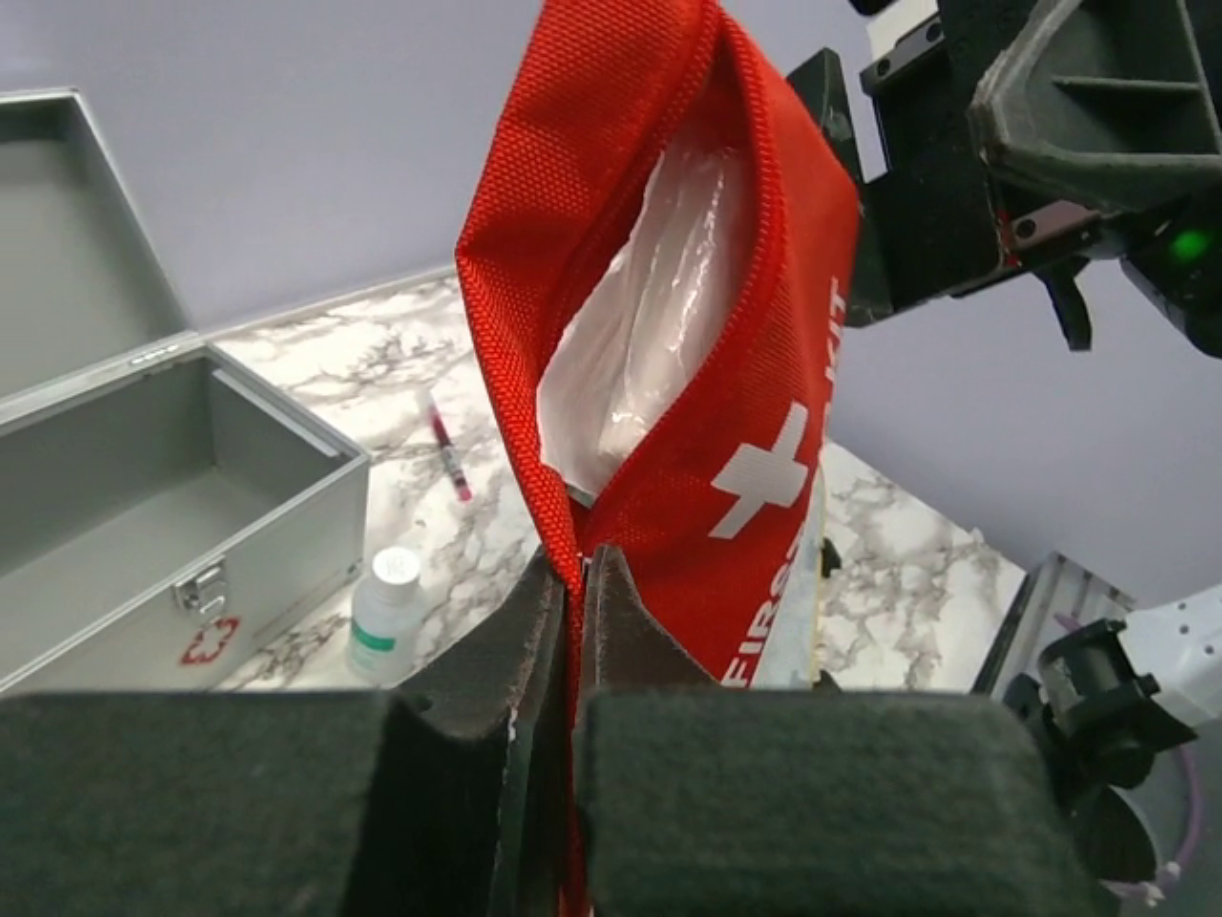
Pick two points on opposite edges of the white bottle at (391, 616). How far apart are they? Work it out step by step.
Real size ≈ 4.4 cm
Edges: (351, 606), (421, 624)
Size in the image = √((421 - 351)² + (624 - 606)²) = 72 px
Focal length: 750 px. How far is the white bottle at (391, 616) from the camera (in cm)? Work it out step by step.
Depth = focal length × real size / size in the image = 750 × 4.4 / 72 = 45.8 cm
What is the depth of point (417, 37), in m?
0.699
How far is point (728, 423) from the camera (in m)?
0.153
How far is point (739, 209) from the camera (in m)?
0.148
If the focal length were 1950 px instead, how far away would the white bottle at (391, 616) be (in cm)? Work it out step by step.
Depth = focal length × real size / size in the image = 1950 × 4.4 / 72 = 119.2 cm
